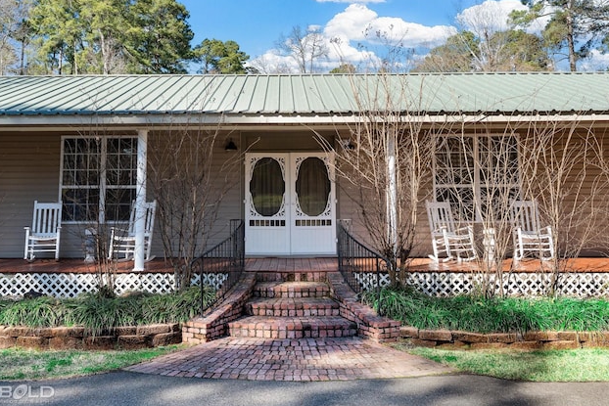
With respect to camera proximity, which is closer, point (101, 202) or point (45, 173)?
point (101, 202)

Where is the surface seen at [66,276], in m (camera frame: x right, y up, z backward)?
(-3.70, -1.14, -6.16)

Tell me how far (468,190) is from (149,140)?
625cm

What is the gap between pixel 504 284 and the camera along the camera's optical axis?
596 cm

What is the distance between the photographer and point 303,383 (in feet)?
12.3

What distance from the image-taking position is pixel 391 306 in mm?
5104

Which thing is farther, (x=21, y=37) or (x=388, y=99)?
(x=21, y=37)

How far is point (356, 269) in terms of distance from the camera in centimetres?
615

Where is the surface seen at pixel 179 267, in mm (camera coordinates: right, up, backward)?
(-1841, -952, -5874)

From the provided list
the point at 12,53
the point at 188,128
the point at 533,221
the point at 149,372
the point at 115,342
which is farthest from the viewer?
the point at 12,53

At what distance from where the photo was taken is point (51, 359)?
14.4 feet

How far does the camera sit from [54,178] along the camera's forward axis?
26.9 ft

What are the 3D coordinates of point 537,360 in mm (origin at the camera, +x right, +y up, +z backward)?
(2488, -1686, -4307)

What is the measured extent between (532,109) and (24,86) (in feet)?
32.7

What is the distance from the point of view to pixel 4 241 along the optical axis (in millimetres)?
8100

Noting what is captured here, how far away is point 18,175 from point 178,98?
12.7 ft

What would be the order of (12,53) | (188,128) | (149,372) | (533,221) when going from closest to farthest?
(149,372) → (188,128) → (533,221) → (12,53)

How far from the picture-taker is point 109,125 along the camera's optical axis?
6326 mm

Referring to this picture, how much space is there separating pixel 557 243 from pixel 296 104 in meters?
4.59

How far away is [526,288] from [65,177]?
8.73 m

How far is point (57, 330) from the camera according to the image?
4768mm

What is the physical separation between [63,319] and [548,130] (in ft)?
28.4

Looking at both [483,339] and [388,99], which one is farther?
[388,99]
